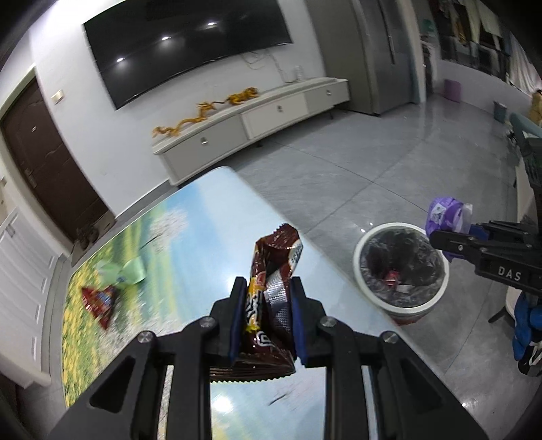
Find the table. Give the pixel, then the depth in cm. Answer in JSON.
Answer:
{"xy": [189, 237], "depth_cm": 34.1}

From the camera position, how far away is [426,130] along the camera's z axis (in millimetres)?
1263

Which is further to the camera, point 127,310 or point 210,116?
point 210,116

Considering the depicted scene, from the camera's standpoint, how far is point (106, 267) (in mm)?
264

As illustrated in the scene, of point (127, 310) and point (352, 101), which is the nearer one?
point (127, 310)

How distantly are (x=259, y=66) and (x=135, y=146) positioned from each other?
3.935 ft

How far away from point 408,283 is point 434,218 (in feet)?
1.313

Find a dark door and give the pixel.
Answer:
(44, 162)

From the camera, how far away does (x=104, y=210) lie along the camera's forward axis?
177.7 cm

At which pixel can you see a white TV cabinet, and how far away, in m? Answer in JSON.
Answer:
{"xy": [250, 132], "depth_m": 1.404}

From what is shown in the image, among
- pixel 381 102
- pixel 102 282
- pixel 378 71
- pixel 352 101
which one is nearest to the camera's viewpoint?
pixel 102 282

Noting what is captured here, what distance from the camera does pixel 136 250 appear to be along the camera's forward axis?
0.364m

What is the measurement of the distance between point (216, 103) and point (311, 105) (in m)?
0.790

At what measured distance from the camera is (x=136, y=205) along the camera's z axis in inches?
57.94

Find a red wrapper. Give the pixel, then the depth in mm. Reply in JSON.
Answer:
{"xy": [98, 301], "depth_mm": 259}

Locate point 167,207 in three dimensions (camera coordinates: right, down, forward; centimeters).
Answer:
(-23.0, -4.6, 43.5)

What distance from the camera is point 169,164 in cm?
120.2

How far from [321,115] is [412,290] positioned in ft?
6.428

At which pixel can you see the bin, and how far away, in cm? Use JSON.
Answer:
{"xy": [399, 264], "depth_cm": 48.1}

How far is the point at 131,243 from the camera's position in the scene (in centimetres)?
38.6

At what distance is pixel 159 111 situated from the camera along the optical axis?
1.200 m

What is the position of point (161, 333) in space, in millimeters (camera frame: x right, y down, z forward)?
(-143, 141, 227)

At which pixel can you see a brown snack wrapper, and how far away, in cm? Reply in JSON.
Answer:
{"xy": [271, 305], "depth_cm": 9.8}
